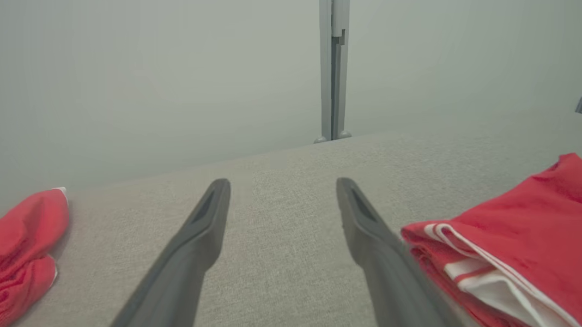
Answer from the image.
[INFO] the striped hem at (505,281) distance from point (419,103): 0.72 m
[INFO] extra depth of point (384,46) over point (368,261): 0.60 m
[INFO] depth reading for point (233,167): 0.38 m
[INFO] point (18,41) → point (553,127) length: 0.93 m
